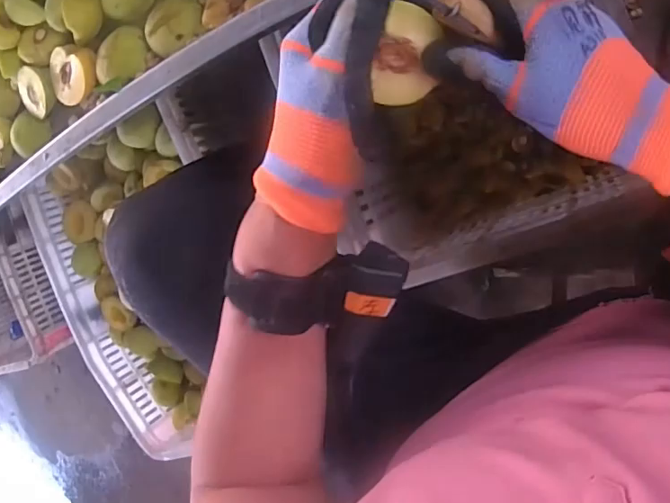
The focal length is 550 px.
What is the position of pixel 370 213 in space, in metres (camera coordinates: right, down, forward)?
(0.043, -0.045, 0.657)

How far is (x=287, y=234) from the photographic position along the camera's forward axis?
29.3cm

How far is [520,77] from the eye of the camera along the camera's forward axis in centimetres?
25.4

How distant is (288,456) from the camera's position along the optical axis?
1.184 feet

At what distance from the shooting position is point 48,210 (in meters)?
0.829

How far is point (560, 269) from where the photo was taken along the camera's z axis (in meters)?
0.752

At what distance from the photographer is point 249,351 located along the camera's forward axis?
324 millimetres

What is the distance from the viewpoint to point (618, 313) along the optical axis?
33.6 centimetres

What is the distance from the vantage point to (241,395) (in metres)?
0.331

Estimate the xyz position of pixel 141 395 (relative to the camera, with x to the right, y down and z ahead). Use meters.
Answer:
(-0.325, 0.233, 0.855)

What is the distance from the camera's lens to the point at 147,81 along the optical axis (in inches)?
16.94

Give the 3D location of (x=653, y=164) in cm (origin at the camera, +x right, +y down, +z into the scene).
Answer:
(15.2, -4.3, 23.2)
